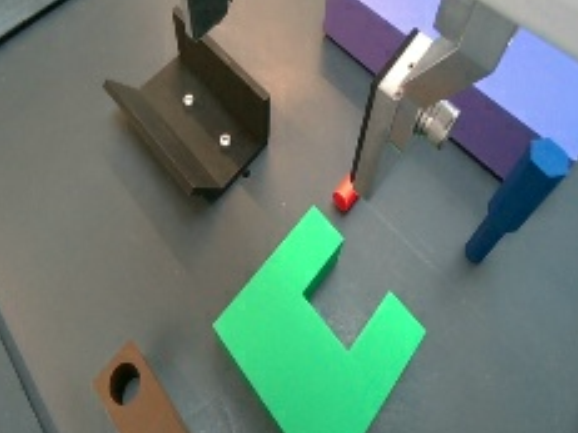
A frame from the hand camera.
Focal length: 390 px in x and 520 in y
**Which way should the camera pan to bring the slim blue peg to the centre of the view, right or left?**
right

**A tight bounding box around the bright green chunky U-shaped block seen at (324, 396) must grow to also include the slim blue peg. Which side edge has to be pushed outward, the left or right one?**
right

